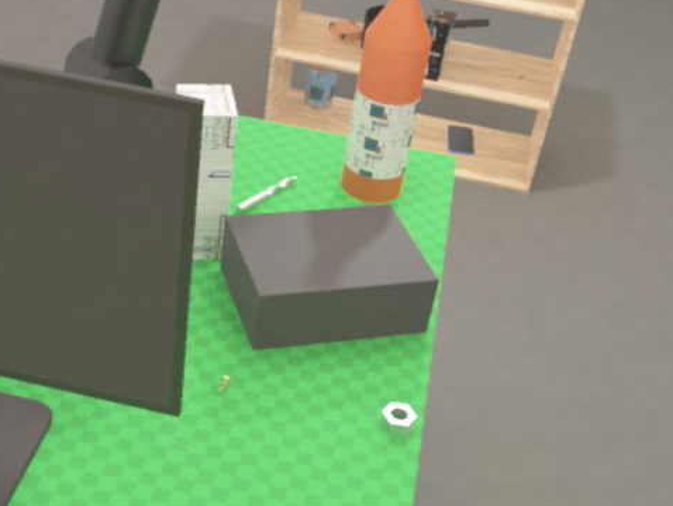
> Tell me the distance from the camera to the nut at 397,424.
3.8 feet
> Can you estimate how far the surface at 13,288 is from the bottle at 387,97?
2.2 feet
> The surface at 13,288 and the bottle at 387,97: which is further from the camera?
the bottle at 387,97
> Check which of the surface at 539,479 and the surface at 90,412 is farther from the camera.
the surface at 539,479
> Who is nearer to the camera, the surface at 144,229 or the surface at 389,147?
the surface at 144,229
